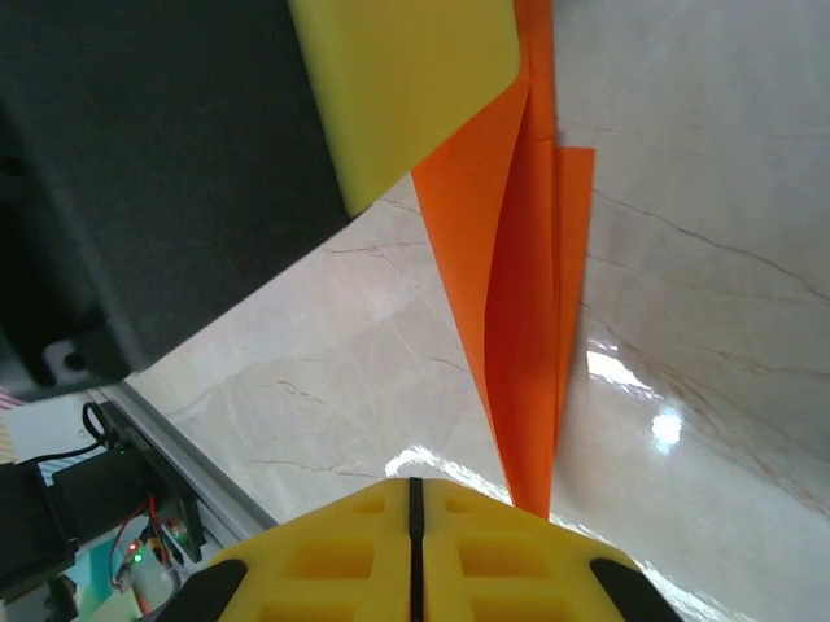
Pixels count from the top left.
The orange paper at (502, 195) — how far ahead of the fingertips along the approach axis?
~45 millimetres

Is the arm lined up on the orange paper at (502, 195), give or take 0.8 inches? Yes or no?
No

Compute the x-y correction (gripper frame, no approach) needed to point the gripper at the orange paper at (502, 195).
Right: 19 millimetres; up: 46 millimetres

